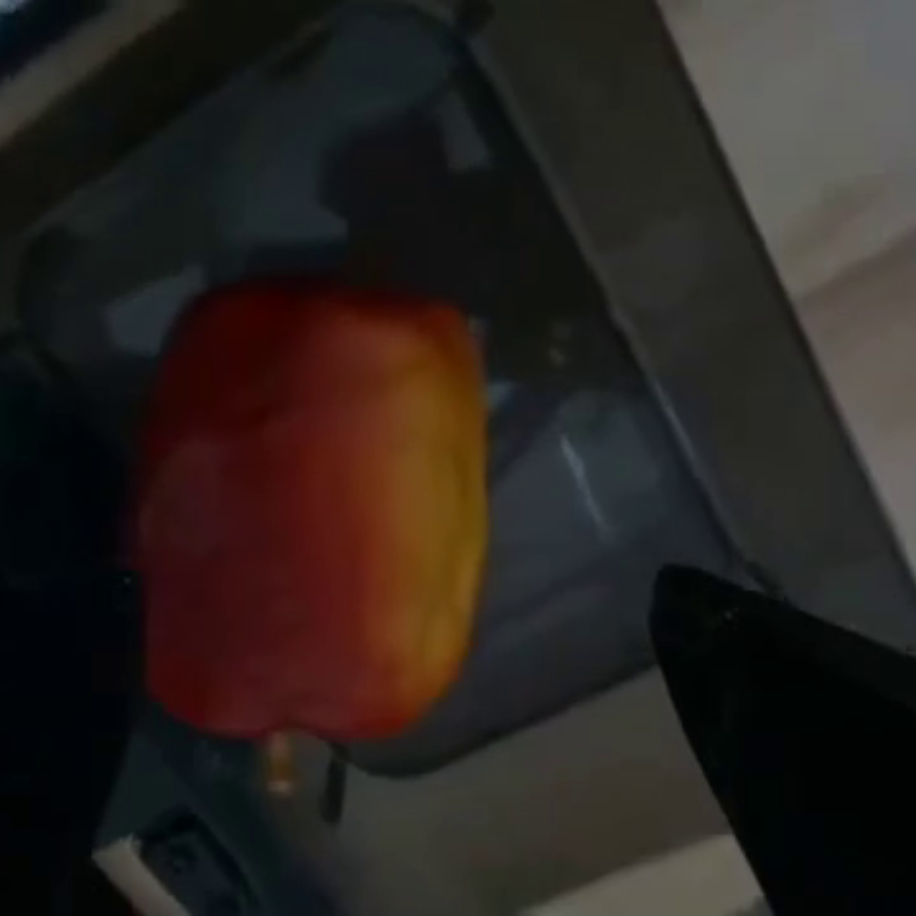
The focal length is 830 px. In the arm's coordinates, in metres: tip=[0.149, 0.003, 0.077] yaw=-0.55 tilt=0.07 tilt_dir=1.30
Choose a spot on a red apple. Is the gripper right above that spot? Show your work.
Red apple: pixel (311, 510)
Where the gripper would land: (405, 525)
Gap right in the image ≈ -0.016 m
Gap up in the image ≈ 0.003 m
Image right, in the arm's axes = (cos(yaw), sin(yaw)) = (cos(-0.55), sin(-0.55)) = (0.853, -0.523)
Image up, in the arm's axes = (-sin(yaw), cos(yaw)) = (0.523, 0.853)
Move = gap right * image right + gap up * image up = -0.016 * (0.853, -0.523) + 0.003 * (0.523, 0.853) = (-0.012, 0.011) m
Target = tip + move = (0.149, 0.003) + (-0.012, 0.011) = (0.137, 0.014) m
Length of the move = sqrt((-0.012)^2 + 0.011^2) = 0.016 m
Lined up (within 0.02 m)? 0.016 < 0.02, so yes
